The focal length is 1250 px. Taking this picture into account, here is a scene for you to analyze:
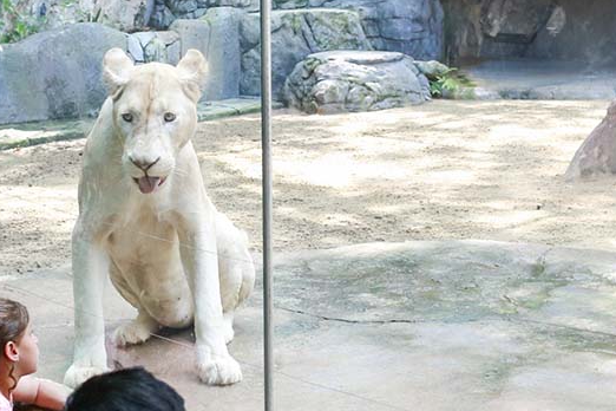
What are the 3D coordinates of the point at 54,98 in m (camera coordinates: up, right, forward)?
(0.28, -0.65, 3.24)

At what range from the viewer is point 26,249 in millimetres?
3499

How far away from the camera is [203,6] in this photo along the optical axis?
291 centimetres

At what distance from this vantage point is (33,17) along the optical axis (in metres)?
3.46

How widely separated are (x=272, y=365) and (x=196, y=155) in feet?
1.96

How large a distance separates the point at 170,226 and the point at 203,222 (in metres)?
0.09

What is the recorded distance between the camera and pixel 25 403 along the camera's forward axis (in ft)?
9.14

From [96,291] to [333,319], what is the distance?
0.65 m

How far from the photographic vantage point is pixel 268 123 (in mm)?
2666

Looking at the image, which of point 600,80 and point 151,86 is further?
point 151,86

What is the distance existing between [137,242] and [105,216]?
102 mm

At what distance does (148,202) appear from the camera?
121 inches

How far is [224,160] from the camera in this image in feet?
9.84

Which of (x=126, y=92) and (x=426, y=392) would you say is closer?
(x=426, y=392)

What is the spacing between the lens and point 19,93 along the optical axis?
3.46 m

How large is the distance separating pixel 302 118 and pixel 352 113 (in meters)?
0.13

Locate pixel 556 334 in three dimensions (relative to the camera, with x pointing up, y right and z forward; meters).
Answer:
(-0.26, 0.50, 2.53)

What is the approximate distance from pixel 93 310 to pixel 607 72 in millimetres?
1469

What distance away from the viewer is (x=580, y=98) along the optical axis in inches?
93.9

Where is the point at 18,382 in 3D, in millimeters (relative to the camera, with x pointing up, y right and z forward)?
(-352, -578, 2525)

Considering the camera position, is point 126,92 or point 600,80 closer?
point 600,80
